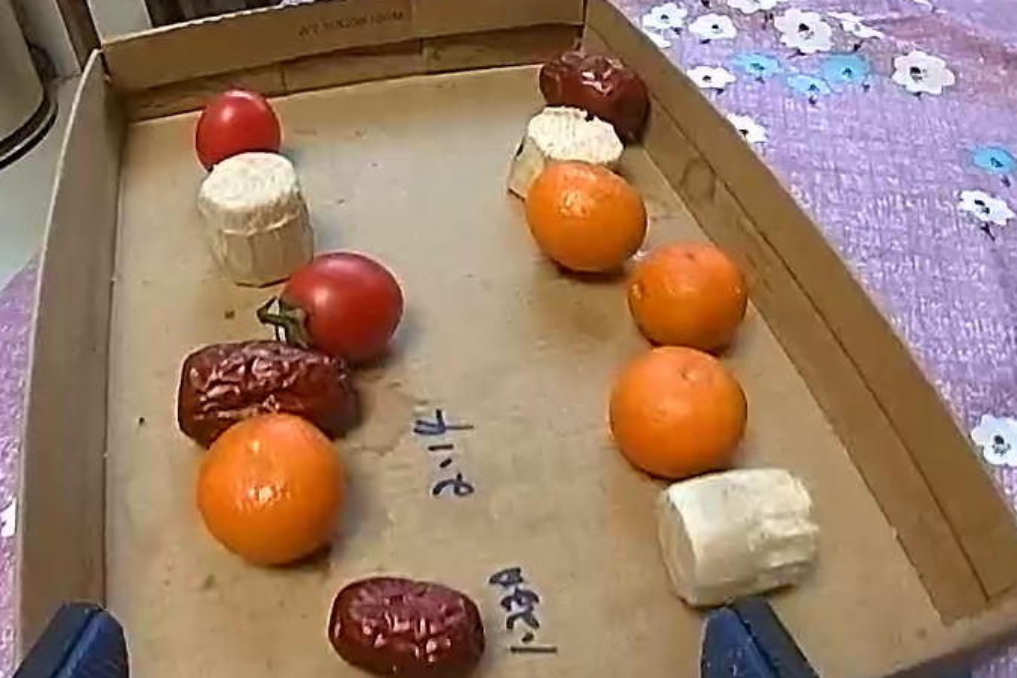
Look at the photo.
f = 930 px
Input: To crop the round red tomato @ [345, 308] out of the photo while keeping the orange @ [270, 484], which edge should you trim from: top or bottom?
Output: top
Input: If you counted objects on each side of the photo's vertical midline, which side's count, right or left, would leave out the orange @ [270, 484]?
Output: right
